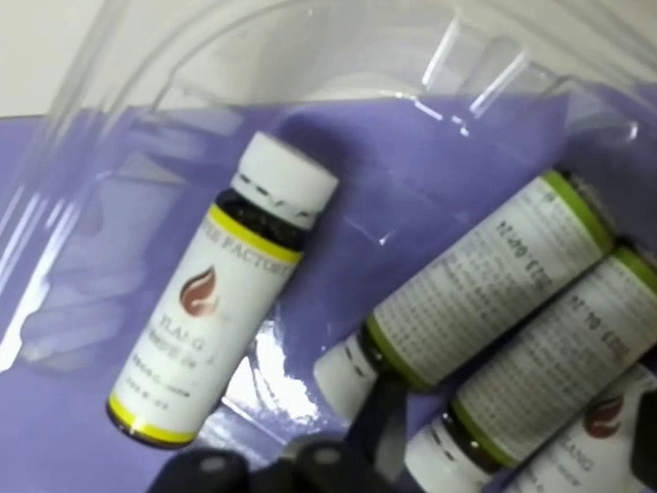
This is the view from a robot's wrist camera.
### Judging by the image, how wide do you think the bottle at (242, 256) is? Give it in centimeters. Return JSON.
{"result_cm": 2.2}

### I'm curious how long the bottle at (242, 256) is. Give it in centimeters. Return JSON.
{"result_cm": 7.6}

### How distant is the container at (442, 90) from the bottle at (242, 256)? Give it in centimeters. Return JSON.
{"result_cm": 6.5}

